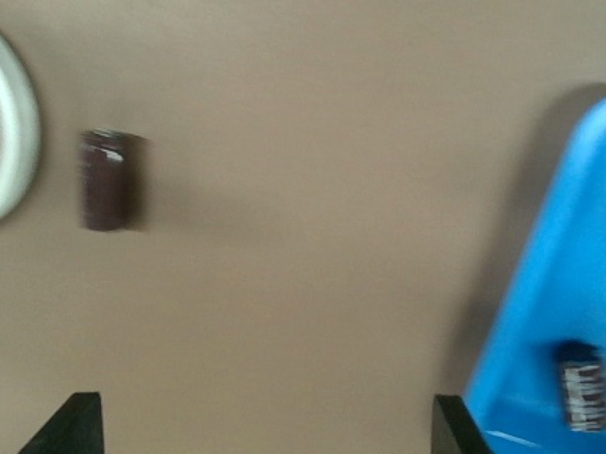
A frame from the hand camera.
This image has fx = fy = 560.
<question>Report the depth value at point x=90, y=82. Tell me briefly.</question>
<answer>Approximately 358 millimetres.</answer>
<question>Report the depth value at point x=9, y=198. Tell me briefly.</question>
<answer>Approximately 373 millimetres.</answer>
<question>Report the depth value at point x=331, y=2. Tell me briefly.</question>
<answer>Approximately 324 millimetres.</answer>
